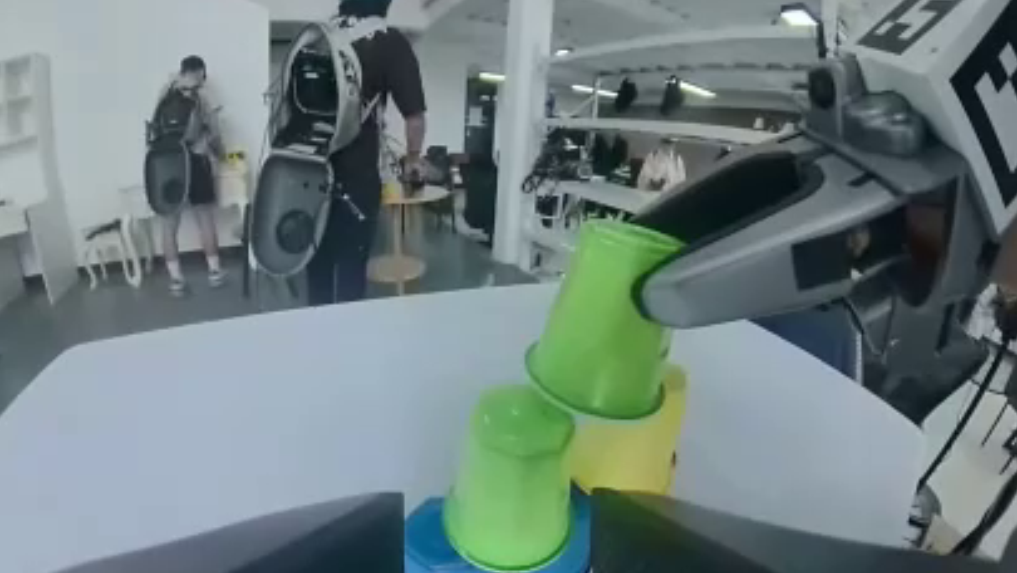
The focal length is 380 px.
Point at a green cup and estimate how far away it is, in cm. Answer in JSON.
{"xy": [596, 360], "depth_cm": 15.6}
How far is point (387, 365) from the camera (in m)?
0.470
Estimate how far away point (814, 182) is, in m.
0.120
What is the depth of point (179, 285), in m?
2.289
